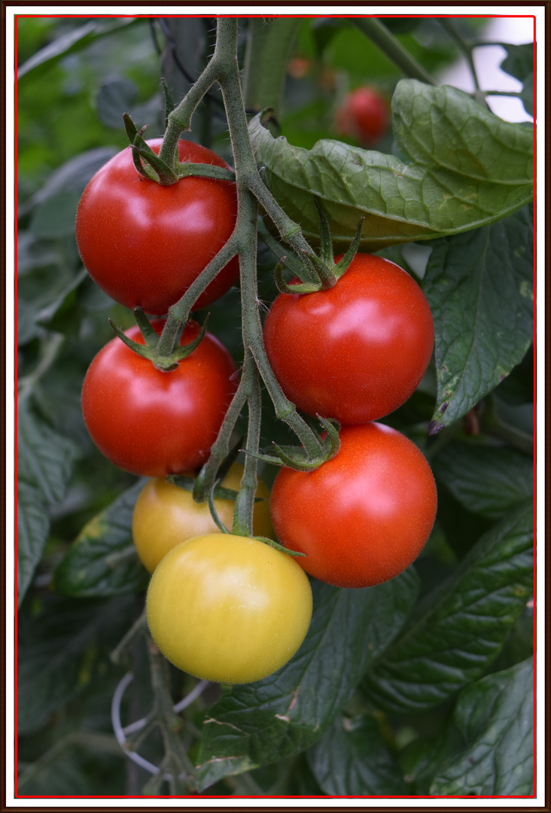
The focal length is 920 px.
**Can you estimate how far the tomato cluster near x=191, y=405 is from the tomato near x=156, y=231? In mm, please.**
68 mm.

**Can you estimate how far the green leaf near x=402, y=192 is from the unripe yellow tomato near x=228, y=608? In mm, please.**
158 mm.

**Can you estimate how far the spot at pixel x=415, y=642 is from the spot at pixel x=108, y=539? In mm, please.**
163 mm.

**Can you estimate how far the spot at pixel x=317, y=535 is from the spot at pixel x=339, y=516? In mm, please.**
11 mm.

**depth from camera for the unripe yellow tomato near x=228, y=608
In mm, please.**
317 mm.

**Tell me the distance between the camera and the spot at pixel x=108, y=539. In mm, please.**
471 mm.

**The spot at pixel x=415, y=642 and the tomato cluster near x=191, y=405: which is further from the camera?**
The spot at pixel x=415, y=642.

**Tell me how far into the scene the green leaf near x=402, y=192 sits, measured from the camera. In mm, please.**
323 mm.

